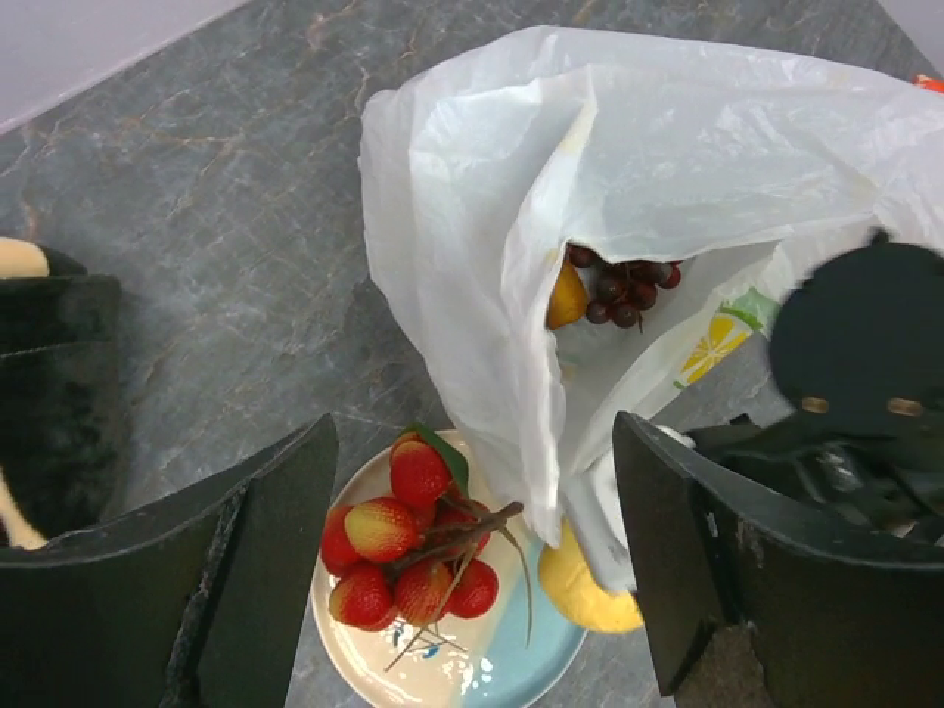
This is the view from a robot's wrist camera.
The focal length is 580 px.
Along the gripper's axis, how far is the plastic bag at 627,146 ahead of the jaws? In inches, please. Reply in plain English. Along where the gripper points, the separation between its tips and the plastic bag at 627,146 is 9.3 in.
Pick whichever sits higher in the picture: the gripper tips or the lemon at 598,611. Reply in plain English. The gripper tips are higher in the picture.
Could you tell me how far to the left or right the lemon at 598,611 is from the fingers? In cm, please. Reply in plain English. The left/right gap between the gripper fingers and the lemon at 598,611 measures 7.2 cm right.
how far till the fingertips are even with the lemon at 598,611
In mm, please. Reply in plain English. Measured along the approach axis, the fingertips are short of the lemon at 598,611 by 20 mm.
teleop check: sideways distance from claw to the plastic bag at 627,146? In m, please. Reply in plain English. The TCP must translate sideways to align with the plastic bag at 627,146, by 0.091 m right.
